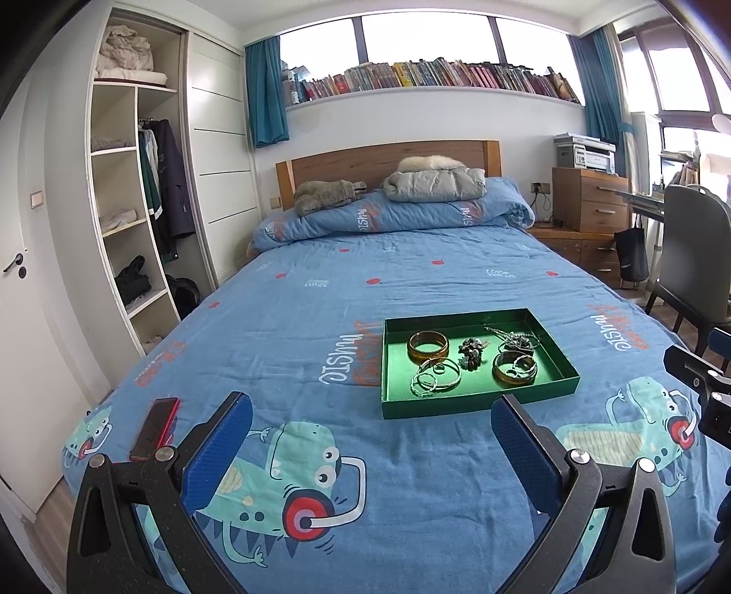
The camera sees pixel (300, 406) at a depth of 40.5 centimeters.
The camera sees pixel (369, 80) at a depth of 147.0 centimeters.
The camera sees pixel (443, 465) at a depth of 29.1 centimeters.
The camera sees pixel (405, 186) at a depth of 133.1 centimeters.
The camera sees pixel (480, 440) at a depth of 30.9 centimeters.
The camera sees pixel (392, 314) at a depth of 62.9 centimeters.
